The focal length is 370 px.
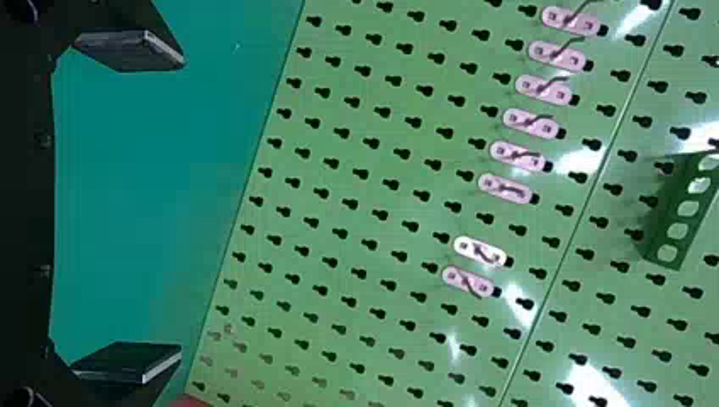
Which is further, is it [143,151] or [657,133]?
[657,133]

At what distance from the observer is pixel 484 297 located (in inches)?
26.76

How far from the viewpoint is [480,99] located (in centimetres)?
65.6

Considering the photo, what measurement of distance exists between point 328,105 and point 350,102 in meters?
0.044

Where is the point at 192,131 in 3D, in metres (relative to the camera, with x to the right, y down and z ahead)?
(-0.234, -0.104, 0.505)

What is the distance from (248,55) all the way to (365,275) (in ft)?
1.469

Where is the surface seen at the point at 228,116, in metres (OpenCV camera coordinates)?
(-0.213, -0.145, 0.584)

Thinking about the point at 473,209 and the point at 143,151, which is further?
the point at 473,209

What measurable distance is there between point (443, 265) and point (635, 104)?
0.429m

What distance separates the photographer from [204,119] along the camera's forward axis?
0.522 metres

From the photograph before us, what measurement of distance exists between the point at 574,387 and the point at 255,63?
31.82 inches

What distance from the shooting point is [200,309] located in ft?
2.438

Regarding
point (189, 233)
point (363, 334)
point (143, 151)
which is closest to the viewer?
point (143, 151)

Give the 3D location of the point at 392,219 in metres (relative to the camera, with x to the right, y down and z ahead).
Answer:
(0.059, 0.025, 0.697)

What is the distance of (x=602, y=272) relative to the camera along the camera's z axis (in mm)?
641

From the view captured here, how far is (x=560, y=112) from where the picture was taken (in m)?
0.636

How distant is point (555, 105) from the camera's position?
25.06 inches

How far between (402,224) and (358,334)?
0.237 m

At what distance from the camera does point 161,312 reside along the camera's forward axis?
0.598 m

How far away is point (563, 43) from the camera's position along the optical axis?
0.630m

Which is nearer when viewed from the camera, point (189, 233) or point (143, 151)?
point (143, 151)

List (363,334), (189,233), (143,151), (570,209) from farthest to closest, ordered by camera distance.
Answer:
1. (363,334)
2. (570,209)
3. (189,233)
4. (143,151)

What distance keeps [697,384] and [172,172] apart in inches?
36.23
